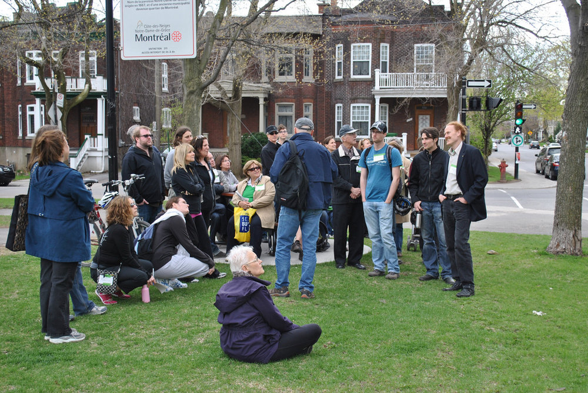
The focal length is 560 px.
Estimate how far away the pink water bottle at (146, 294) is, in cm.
640.6
